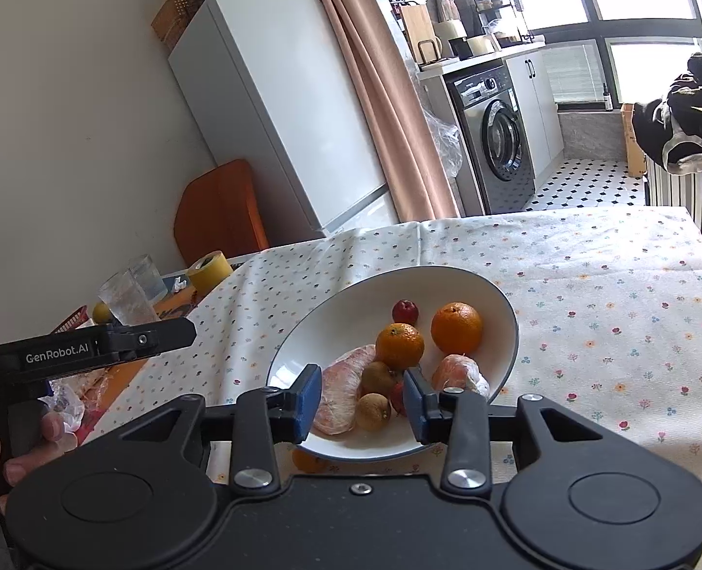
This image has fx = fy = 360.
Between point (385, 382) and point (520, 25), the nearer to the camera turns out to be point (385, 382).
Along the camera's viewing axis, point (415, 69) is 1.25 meters out.
The distance between the lens and point (559, 333) is 0.26 meters.
Between point (559, 333) and point (415, 69), the distance is 1.34 meters.
Looking at point (563, 487) and point (522, 109), the one further back is point (522, 109).
Along the camera's viewing axis, point (495, 82) is 1.58 meters out.
